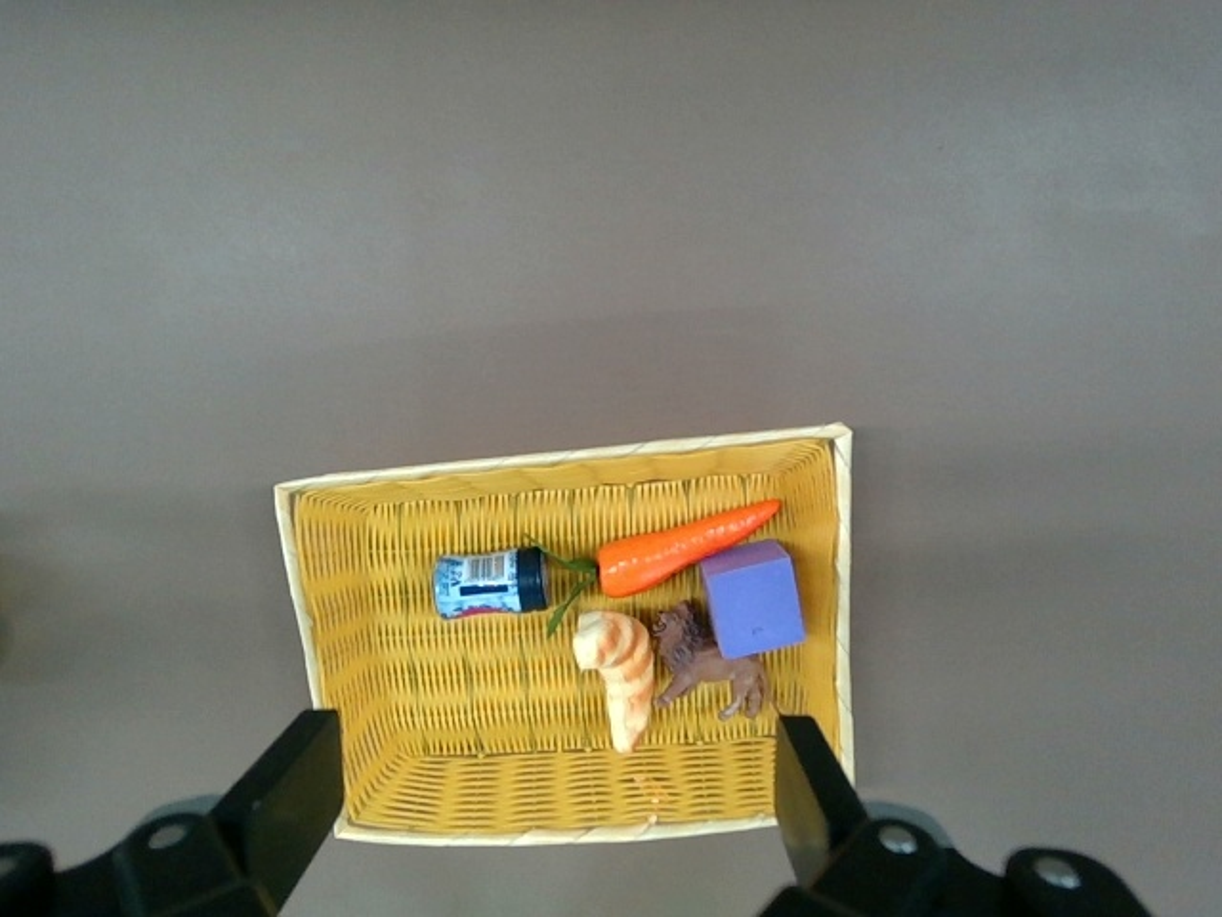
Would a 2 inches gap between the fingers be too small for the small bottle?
no

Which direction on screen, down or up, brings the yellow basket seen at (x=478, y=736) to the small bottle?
up

